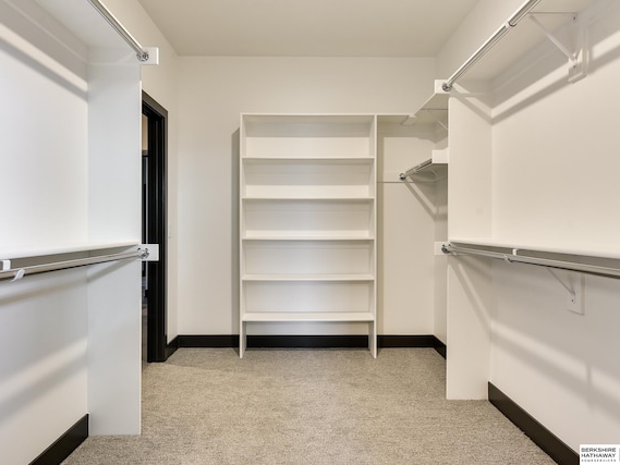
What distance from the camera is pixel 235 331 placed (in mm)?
3296

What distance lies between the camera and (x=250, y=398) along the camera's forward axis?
232 centimetres

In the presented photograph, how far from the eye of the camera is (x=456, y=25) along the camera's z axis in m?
2.79

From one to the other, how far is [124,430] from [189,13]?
2.52 meters

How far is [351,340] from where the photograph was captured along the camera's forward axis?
3.30m

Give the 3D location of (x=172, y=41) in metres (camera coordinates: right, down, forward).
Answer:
(-1.06, -1.47, 3.03)

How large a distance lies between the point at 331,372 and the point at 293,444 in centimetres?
92

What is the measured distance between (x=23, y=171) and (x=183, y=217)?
1.83 m

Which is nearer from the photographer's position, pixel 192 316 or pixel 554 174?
pixel 554 174

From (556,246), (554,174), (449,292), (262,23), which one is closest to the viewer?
(556,246)

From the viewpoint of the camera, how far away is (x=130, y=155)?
1.84 m

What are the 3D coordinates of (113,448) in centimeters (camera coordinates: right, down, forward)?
(-89, 98, 179)

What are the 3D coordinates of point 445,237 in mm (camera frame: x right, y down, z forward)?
(1073, 43, 3121)

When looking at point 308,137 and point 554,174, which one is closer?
point 554,174

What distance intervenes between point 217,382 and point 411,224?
1955 mm

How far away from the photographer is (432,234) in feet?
10.9

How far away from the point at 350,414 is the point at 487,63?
1.99 metres

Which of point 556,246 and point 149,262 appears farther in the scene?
point 149,262

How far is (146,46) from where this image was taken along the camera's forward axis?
261cm

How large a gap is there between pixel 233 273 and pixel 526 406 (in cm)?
224

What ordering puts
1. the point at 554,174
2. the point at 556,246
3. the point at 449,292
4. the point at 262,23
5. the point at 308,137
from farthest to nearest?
the point at 308,137 → the point at 262,23 → the point at 449,292 → the point at 554,174 → the point at 556,246

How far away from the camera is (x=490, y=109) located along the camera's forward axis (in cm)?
228

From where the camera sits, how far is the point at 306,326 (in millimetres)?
3316
